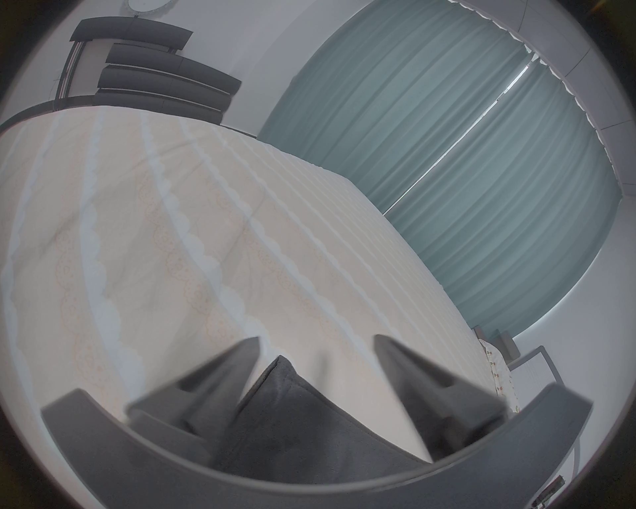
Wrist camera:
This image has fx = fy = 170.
In terms of distance to the camera, between the spot at (258,250) and the spot at (383,253) the larger belongs to the spot at (383,253).
The estimated distance from the spot at (246,177) to the spot at (398,199) is 125 centimetres.
The segment joining the spot at (383,253) and the spot at (227,206) has a length of 39 centimetres.
